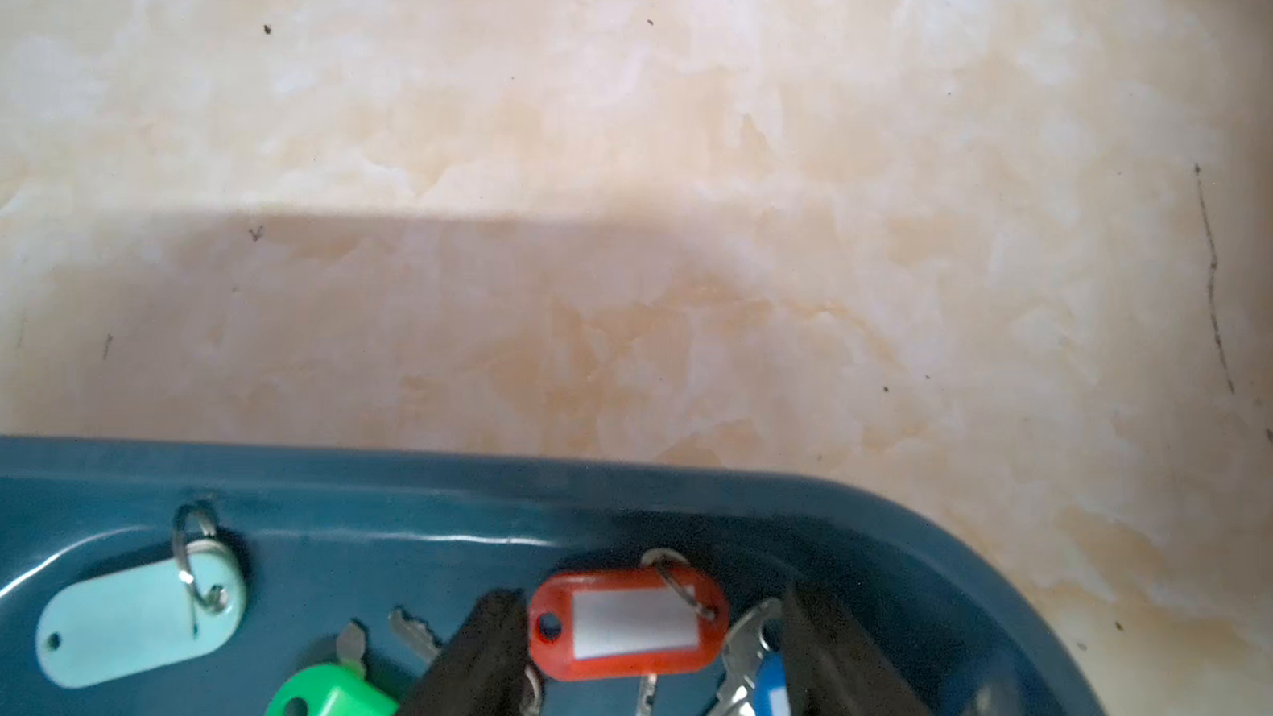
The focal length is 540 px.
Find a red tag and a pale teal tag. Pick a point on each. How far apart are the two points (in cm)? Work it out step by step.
Red tag: at (626, 625), depth ~ 12.5 cm
Pale teal tag: at (138, 622), depth ~ 12.9 cm
Gap across the image ~ 11.7 cm
Depth gap = 12.9 - 12.5 = 0.4 cm
Total distance = sqrt(gap across the image**2 + depth gap**2) = sqrt(11.7**2 + 0.4**2) = 11.7 cm
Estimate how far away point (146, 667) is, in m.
0.13
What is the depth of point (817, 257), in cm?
15.9
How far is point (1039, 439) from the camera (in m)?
0.15
